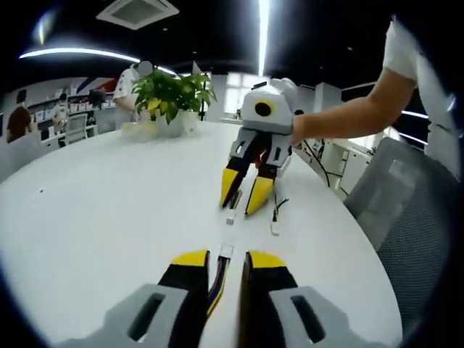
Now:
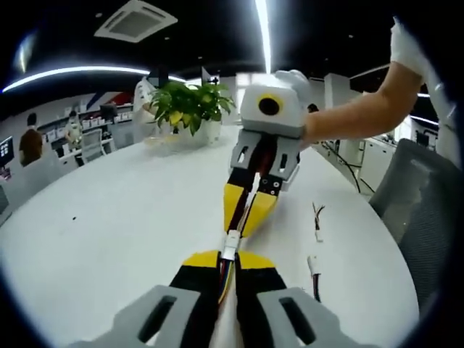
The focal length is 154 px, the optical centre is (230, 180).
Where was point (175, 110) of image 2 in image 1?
[154, 97]
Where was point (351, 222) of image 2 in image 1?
[318, 219]
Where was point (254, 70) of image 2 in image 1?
[247, 71]
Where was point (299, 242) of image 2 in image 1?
[248, 232]
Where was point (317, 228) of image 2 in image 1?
[275, 220]
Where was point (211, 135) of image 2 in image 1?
[187, 126]
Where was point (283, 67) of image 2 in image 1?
[277, 71]
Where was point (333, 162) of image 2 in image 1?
[314, 167]
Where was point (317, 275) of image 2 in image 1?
hidden
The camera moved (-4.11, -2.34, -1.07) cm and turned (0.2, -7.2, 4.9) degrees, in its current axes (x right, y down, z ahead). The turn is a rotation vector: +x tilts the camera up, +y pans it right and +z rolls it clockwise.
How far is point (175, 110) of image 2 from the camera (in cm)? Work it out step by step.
Match in image 1: (154, 97)
Lens distortion: too large to triangulate
Depth by eye ≈ 52.6 cm
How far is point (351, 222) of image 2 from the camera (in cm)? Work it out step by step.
Match in image 1: (318, 219)
Lens distortion: too large to triangulate
Depth by eye ≈ 18.2 cm
